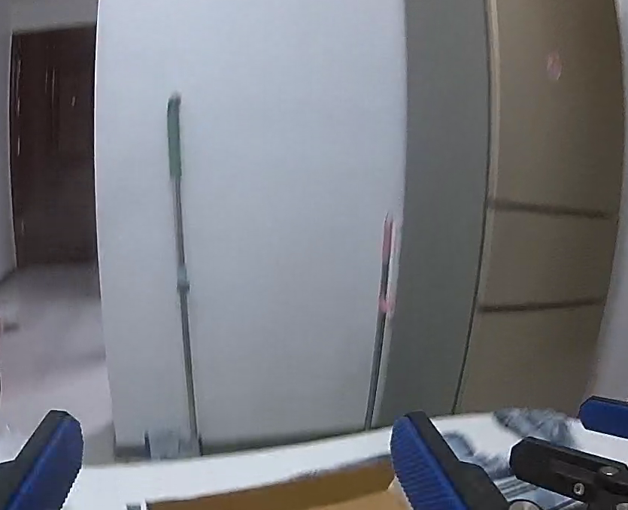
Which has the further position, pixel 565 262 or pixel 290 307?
pixel 290 307

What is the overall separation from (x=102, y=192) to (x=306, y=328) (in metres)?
0.763

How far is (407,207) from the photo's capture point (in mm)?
1461

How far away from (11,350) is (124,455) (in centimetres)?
126.9

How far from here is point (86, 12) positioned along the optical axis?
321.2 centimetres

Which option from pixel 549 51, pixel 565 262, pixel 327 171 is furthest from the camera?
pixel 327 171

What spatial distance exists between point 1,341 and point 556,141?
2.823 meters

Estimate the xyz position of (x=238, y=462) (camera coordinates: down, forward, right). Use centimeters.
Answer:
(21.7, 44.4, -7.5)

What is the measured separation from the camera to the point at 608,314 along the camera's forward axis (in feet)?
4.541

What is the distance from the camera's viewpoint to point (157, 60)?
1.192 metres

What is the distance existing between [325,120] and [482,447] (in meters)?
1.087

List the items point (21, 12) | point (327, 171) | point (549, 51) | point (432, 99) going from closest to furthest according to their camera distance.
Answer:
point (549, 51) → point (432, 99) → point (327, 171) → point (21, 12)

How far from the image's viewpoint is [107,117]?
3.890 feet

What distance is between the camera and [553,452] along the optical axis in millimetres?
157

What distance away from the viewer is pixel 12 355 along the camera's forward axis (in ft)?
6.855

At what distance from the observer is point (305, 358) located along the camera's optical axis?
1510 millimetres

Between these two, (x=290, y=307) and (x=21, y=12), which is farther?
(x=21, y=12)

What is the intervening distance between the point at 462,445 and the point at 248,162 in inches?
40.87

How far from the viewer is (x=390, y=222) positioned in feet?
3.827

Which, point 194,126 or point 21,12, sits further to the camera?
point 21,12

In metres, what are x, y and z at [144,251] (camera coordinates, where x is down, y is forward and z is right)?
(-0.014, 1.292, -0.496)

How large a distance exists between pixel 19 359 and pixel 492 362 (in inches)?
88.99

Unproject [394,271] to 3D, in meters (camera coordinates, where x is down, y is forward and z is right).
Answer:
(0.054, 1.539, 0.271)
